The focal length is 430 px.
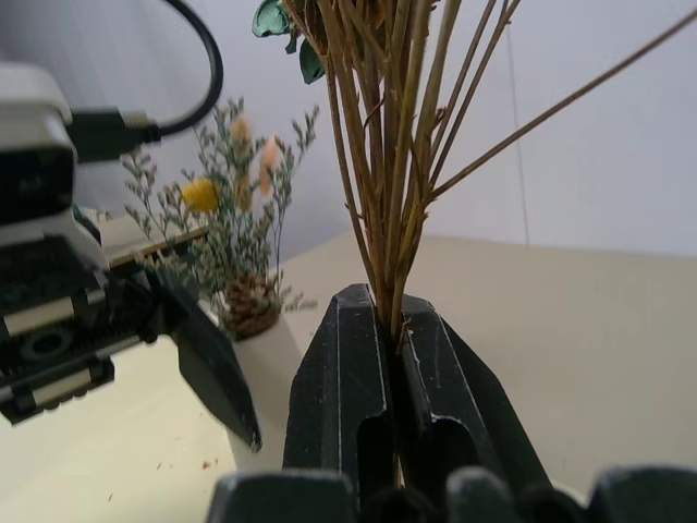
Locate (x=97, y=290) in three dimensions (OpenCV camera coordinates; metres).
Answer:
(-0.083, 0.010, 0.144)

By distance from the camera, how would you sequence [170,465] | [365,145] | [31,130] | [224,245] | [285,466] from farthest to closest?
[170,465] > [224,245] > [31,130] > [365,145] > [285,466]

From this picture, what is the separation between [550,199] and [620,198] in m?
0.091

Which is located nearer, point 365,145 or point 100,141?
point 365,145

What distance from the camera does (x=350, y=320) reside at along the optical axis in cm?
7.6

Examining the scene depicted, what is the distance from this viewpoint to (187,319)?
0.538ft

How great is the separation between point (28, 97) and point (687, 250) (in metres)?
0.645

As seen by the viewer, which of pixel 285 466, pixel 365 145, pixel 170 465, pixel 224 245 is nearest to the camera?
pixel 285 466

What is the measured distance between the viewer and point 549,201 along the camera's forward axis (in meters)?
0.625

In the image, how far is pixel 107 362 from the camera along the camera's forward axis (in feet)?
0.549

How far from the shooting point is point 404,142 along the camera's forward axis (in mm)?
71

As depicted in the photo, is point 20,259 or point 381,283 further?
point 20,259

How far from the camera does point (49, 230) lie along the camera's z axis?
0.146 m

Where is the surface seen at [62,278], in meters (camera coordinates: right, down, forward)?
(-0.093, 0.006, 0.141)

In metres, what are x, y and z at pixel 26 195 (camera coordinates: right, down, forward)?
(-0.098, -0.020, 0.131)

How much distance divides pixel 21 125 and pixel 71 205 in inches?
1.16

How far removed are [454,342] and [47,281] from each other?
0.437 feet

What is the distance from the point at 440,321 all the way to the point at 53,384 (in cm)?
14.8

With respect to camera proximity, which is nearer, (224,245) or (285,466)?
(285,466)

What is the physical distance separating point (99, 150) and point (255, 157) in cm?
13.8

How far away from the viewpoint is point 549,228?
0.639 meters

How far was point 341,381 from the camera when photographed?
0.208 feet

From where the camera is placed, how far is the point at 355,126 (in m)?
0.077
